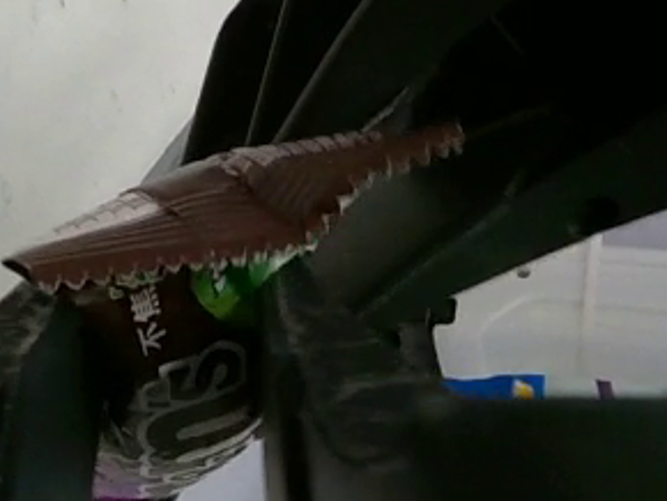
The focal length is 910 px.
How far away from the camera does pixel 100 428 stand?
0.406 ft

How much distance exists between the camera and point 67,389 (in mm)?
100

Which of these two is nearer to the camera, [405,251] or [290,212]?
[290,212]

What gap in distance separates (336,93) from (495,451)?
0.387 ft

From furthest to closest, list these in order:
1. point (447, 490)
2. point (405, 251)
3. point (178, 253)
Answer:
1. point (405, 251)
2. point (178, 253)
3. point (447, 490)

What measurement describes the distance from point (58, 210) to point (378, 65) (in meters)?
0.288

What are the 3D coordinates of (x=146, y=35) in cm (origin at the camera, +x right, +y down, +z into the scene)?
(-9.9, -11.4, 46.4)

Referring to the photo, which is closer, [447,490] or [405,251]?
[447,490]

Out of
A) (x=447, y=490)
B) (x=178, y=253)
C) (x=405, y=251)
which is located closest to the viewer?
(x=447, y=490)

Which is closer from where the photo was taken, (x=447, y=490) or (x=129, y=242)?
(x=447, y=490)

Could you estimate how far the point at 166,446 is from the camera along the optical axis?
0.126 metres

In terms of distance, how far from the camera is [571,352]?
0.432 metres

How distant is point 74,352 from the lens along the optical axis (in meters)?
0.104

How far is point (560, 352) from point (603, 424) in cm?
40.9

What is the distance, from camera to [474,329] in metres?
0.434

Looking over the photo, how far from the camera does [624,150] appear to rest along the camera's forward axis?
0.151 metres

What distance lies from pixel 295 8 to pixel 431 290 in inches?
2.35

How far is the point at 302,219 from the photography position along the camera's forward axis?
120 mm

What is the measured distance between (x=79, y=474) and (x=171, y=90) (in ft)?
1.317

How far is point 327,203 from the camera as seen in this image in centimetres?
12.1

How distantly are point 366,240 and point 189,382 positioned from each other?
0.058 metres

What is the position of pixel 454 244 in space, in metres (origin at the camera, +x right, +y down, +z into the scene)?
(0.020, -0.001, 0.161)

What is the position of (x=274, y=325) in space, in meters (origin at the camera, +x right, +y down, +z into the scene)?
(-0.007, 0.008, 0.103)
